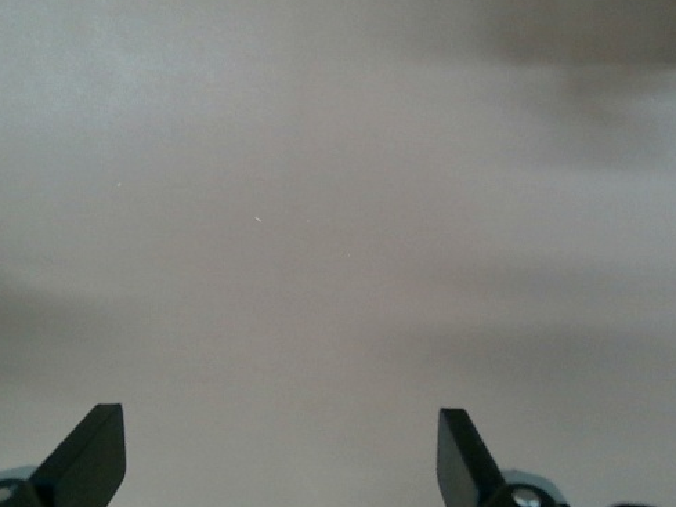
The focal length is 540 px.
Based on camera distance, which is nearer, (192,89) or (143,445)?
(192,89)

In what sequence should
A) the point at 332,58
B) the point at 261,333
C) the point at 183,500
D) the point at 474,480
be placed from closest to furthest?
1. the point at 474,480
2. the point at 332,58
3. the point at 261,333
4. the point at 183,500

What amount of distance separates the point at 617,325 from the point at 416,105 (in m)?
0.320

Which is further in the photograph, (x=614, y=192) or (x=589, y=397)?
(x=589, y=397)

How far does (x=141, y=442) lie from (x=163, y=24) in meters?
0.457

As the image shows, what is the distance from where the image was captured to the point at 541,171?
1.807ft

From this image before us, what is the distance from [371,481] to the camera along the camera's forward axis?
0.623 meters

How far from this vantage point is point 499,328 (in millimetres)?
585

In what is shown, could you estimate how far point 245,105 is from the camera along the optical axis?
0.533 metres

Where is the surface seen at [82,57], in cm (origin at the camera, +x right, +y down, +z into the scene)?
(-25.8, -19.8, 52.0)

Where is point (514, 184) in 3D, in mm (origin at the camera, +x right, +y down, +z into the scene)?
(182, -72, 553)

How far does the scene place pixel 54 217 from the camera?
1.819 feet

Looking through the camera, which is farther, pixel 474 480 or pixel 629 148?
pixel 629 148

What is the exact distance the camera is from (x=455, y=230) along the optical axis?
56.2 centimetres

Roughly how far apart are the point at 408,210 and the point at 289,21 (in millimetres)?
225

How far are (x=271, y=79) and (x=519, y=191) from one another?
10.93 inches

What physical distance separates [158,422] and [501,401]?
15.11 inches

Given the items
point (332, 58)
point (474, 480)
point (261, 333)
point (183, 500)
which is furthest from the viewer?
point (183, 500)

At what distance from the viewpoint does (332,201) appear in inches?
21.83

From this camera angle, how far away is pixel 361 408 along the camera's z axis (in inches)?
23.77

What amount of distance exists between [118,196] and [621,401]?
0.589 m

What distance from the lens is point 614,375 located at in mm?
598

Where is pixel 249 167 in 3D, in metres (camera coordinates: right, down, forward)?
(-0.091, -0.089, 0.546)
